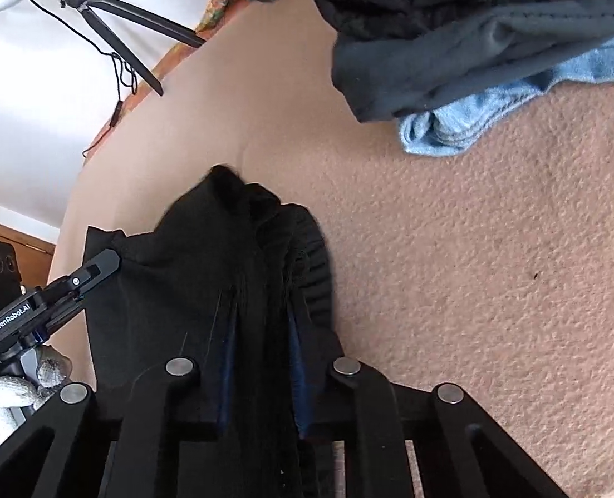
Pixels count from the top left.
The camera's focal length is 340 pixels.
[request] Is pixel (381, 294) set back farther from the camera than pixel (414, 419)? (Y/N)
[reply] Y
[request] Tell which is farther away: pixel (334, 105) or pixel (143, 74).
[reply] Pixel (143, 74)
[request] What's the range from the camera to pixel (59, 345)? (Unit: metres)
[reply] ~0.396 m
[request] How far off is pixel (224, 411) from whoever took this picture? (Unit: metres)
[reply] ~0.074 m
